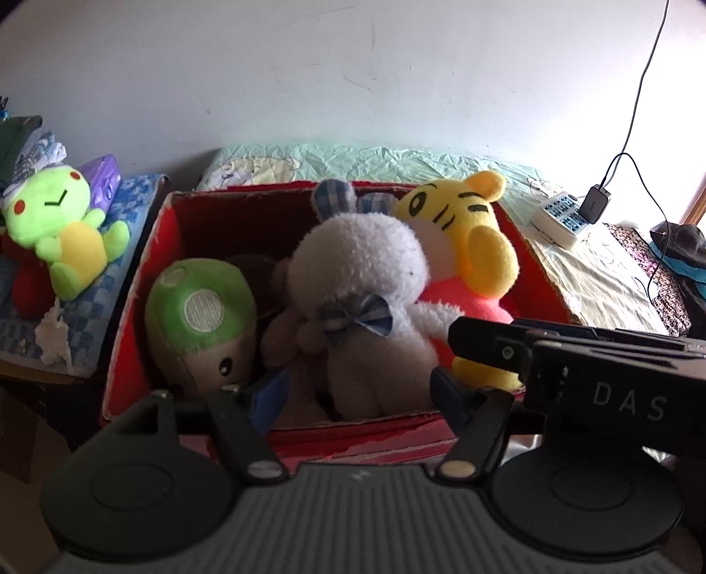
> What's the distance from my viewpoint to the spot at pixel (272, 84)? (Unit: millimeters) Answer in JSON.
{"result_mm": 487}
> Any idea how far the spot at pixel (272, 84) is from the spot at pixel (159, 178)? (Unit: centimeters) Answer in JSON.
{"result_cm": 26}
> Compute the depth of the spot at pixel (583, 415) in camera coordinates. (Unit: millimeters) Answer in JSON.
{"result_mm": 65}
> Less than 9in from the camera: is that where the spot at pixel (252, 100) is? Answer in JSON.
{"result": false}
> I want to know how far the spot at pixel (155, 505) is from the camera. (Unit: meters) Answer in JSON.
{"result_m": 0.04}
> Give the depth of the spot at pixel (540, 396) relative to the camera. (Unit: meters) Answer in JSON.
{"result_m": 0.08}
